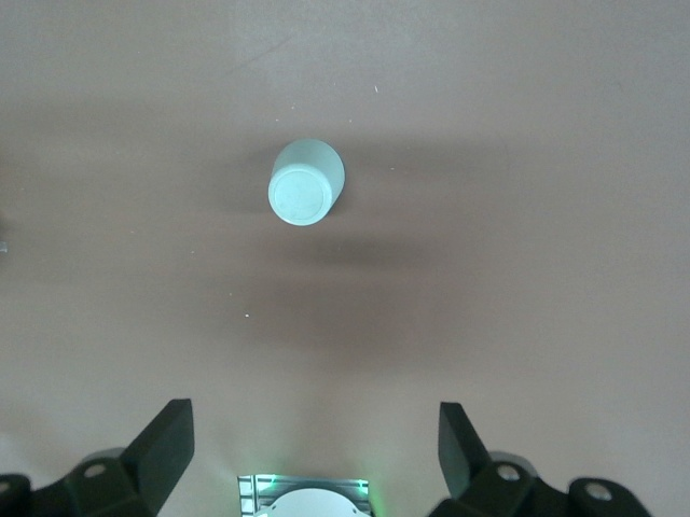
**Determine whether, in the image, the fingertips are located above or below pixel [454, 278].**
below

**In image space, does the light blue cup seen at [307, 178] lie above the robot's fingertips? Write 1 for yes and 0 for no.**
1

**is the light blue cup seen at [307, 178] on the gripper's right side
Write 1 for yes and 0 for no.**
0

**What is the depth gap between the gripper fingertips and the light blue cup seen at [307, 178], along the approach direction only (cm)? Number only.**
20.6

